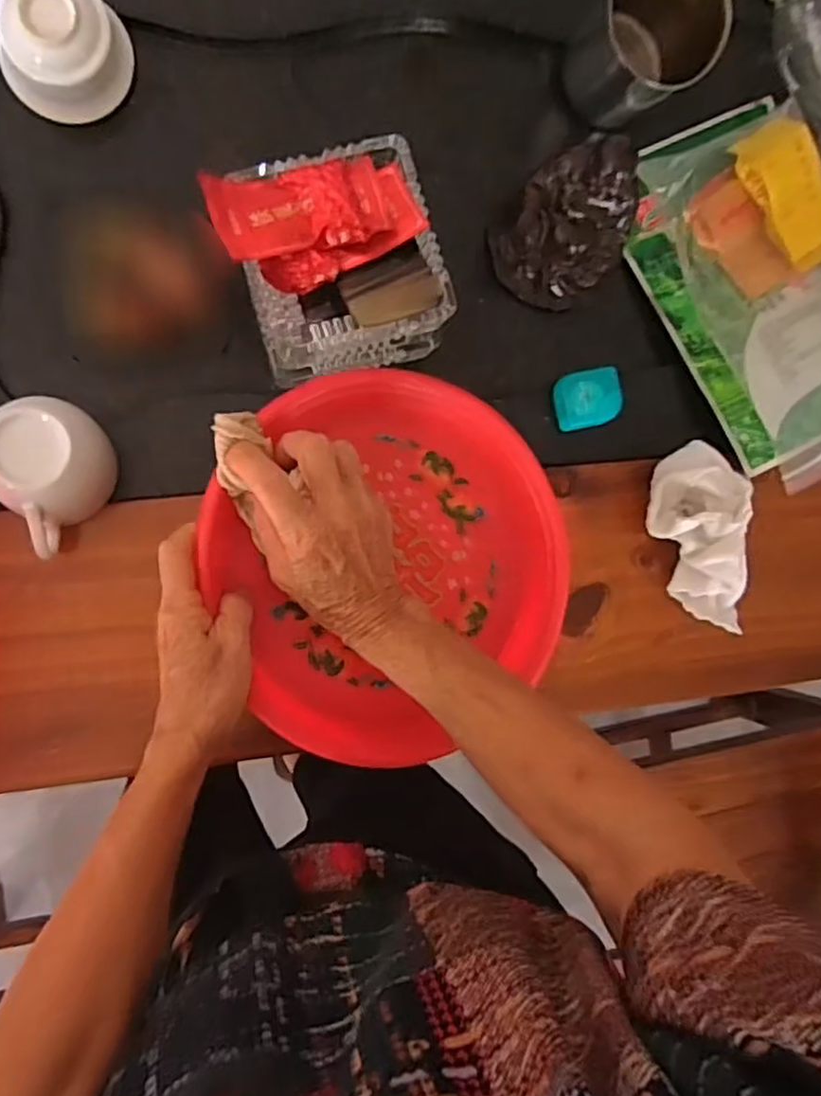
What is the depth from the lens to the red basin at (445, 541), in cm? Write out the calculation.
Edge pixels: (383, 368), (381, 769)
Physical size across the view ≈ 27.1 cm
Size in pixels = √((383 - 381)² + (769 - 368)²) = 401 px
Focal length ≈ 690 px
Depth = focal length × physical size / size in pixels = 690 × 27.1 / 401 = 46.6 cm
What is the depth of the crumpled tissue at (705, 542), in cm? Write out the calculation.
Edge pixels: (706, 443), (693, 618)
Physical size across the view ≈ 12.7 cm
Size in pixels = √((706 - 693)² + (618 - 443)²) = 175 px
Depth = focal length × physical size / size in pixels = 690 × 12.7 / 175 = 50.1 cm
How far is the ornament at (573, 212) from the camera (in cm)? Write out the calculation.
Edge pixels: (636, 153), (505, 290)
Physical size across the view ≈ 13.2 cm
Size in pixels = √((636 - 505)² + (290 - 153)²) = 190 px
Depth = focal length × physical size / size in pixels = 690 × 13.2 / 190 = 47.9 cm
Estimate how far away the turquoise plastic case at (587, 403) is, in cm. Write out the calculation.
Edge pixels: (552, 406), (623, 392)
Physical size across the view ≈ 5.4 cm
Size in pixels = √((623 - 552)² + (406 - 392)²) = 72 px
Depth = focal length × physical size / size in pixels = 690 × 5.4 / 72 = 51.8 cm
